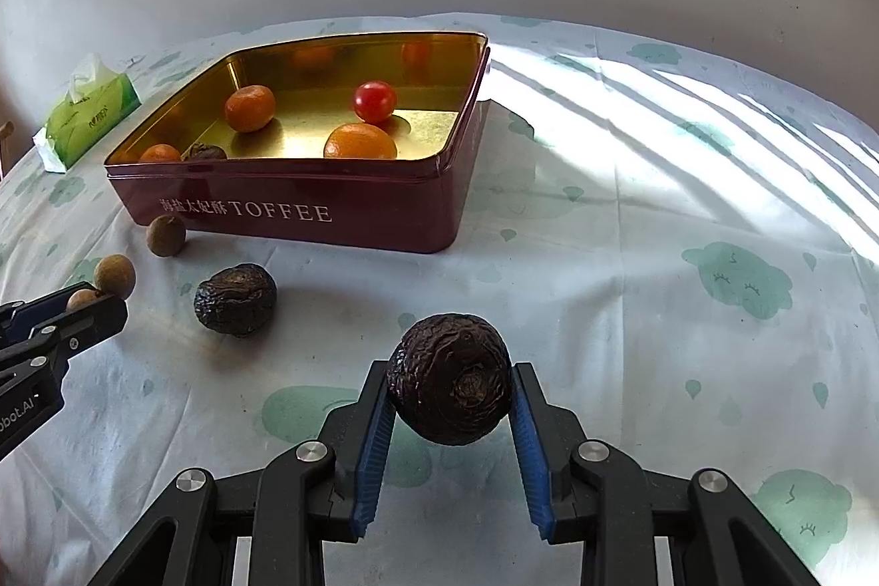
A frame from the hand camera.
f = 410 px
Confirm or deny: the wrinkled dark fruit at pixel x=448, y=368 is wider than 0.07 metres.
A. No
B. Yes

A.

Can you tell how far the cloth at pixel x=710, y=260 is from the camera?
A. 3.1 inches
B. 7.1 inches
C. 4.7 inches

B.

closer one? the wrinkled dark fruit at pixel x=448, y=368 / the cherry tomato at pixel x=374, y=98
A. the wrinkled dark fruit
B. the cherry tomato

A.

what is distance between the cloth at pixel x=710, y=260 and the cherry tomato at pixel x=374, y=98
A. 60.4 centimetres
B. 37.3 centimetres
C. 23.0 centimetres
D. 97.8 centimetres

C.

